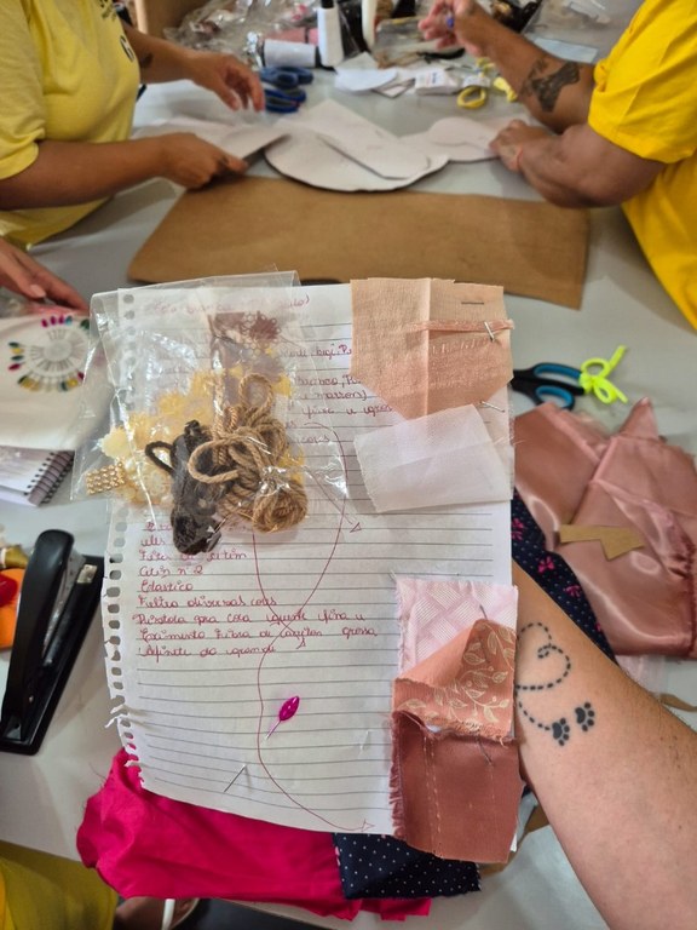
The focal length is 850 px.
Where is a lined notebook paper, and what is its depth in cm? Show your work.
Location: (282, 630)
Opposite edges: (205, 804), (345, 286)
Apparent size = sqrt((345 - 205)^2 + (804 - 286)^2) = 537 px
Real size: about 28.9 cm
Depth = focal length * real size / apparent size = 850 * 28.9 / 537 = 45.7 cm
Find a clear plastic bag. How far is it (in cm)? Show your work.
Location: (211, 411)
Opposite edges: (174, 285), (247, 529)
Apparent size = sqrt((247 - 174)^2 + (529 - 285)^2) = 255 px
Real size: about 14.4 cm
Depth = focal length * real size / apparent size = 850 * 14.4 / 255 = 48.0 cm
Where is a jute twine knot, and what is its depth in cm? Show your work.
Location: (251, 461)
Opposite edges: (240, 382), (268, 532)
Apparent size = sqrt((268 - 240)^2 + (532 - 382)^2) = 153 px
Real size: about 8.2 cm
Depth = focal length * real size / apparent size = 850 * 8.2 / 153 = 45.6 cm
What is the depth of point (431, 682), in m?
0.453
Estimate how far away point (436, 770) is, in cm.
46.0
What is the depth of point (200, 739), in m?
0.452
